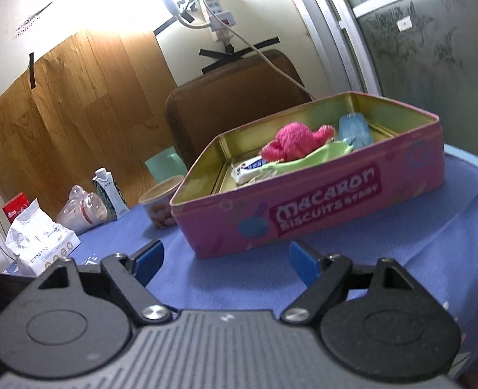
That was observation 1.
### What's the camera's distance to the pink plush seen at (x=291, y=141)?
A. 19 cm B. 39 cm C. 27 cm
C

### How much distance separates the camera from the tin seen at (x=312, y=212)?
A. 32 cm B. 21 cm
B

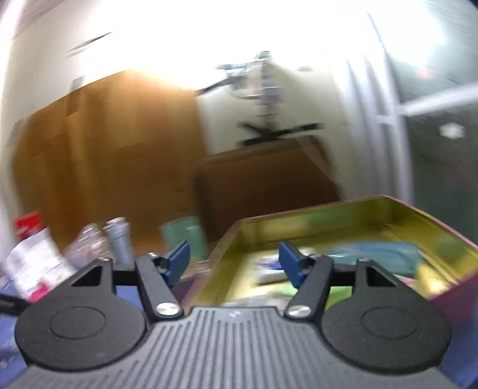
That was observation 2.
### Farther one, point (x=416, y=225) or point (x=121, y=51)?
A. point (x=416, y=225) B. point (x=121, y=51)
B

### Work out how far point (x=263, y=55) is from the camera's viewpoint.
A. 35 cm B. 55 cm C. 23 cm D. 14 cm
B

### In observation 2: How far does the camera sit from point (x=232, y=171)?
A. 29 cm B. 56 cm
B

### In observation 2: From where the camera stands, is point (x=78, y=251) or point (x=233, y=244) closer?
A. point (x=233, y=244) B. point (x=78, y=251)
A

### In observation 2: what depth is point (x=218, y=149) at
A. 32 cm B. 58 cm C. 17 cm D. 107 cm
B

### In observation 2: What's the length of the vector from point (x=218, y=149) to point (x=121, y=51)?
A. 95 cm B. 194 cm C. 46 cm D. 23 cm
C

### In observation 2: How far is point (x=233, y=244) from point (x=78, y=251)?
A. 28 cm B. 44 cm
B

